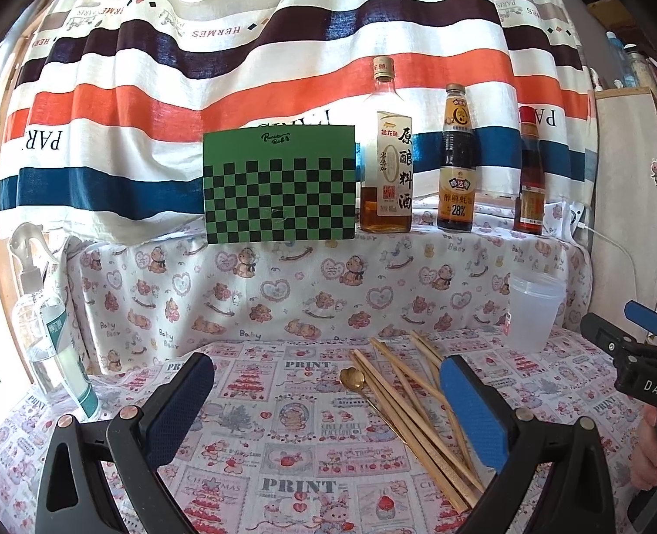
the point at (x=288, y=85) distance from lens (mm):
335
real distance the chopsticks at (x=413, y=414) to the counter at (x=283, y=488) (mm):
135
camera proximity the gold spoon at (x=352, y=377) vs the chopsticks at (x=413, y=414):
chopsticks
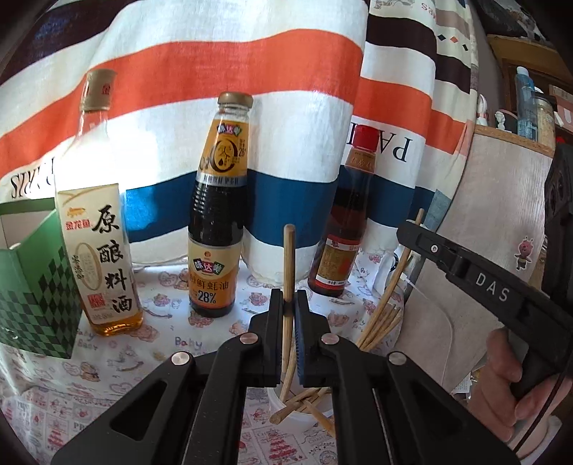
the point at (x=395, y=145) distance from lens (mm):
251
real distance the point at (x=259, y=173) to the point at (x=345, y=204) (mm):
141
camera proximity the point at (x=352, y=271) vs the point at (x=203, y=222):
point at (x=203, y=222)
